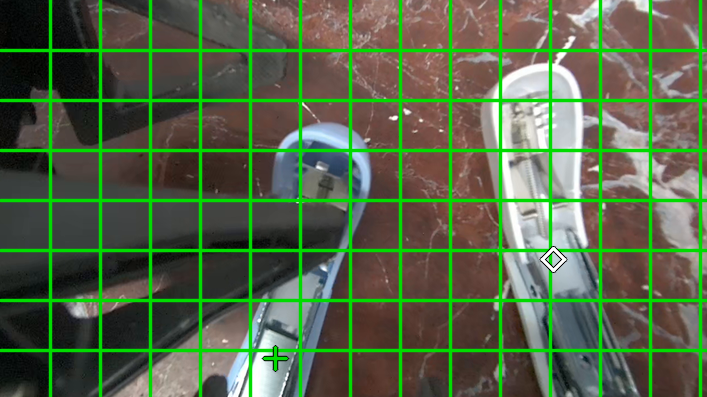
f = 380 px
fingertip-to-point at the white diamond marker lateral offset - 8 centimeters to the right.
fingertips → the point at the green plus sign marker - 4 centimeters.
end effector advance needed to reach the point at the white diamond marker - 4 centimeters.
